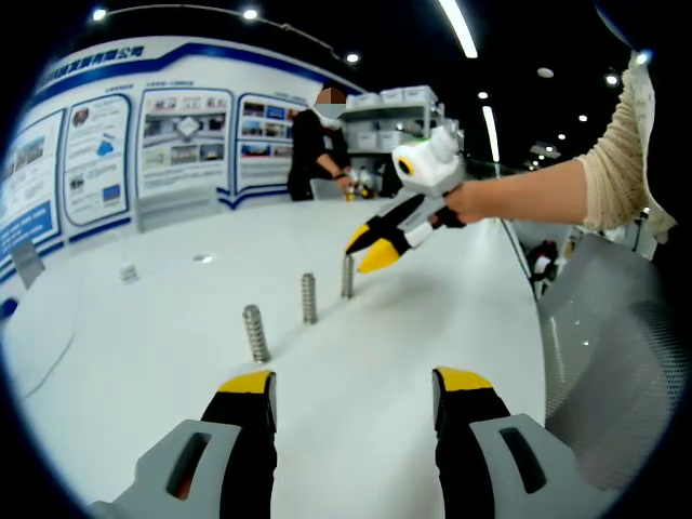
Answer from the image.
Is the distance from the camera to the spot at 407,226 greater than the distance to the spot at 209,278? No.
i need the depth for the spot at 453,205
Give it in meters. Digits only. 0.261
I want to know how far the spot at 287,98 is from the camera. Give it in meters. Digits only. 2.039
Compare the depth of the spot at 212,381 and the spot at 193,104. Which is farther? spot at 193,104
